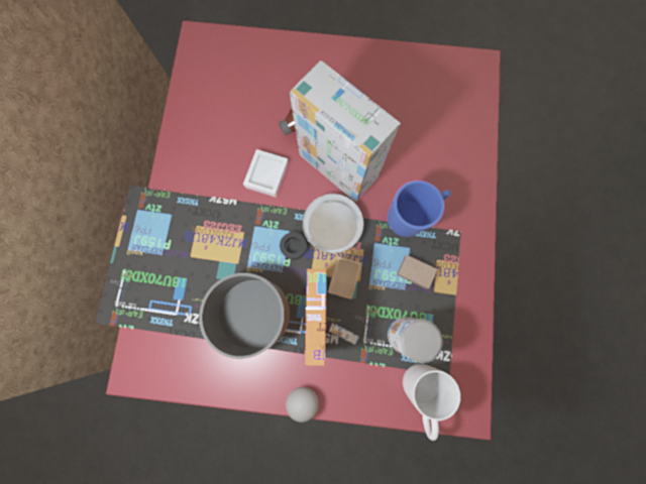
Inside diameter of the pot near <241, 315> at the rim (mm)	130 mm
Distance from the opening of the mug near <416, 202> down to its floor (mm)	88 mm
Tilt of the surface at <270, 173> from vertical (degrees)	90 degrees
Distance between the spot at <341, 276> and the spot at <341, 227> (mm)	98 mm
